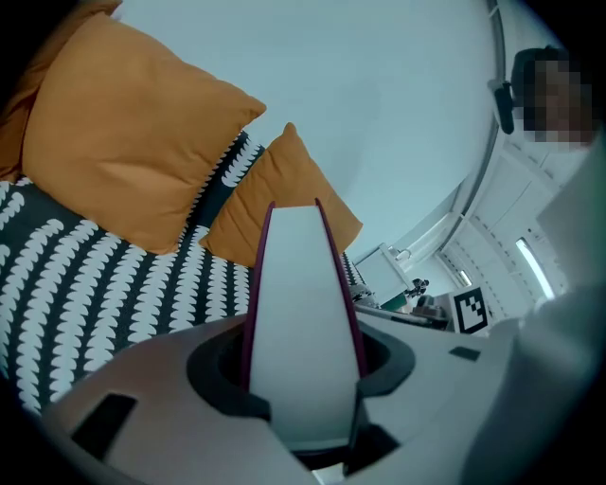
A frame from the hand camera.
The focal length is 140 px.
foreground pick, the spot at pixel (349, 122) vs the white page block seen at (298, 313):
the white page block seen at (298, 313)
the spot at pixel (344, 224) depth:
53.1 centimeters
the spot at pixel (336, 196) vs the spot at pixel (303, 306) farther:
the spot at pixel (336, 196)
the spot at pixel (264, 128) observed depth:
35.2 centimeters
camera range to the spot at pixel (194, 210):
35.0 centimeters
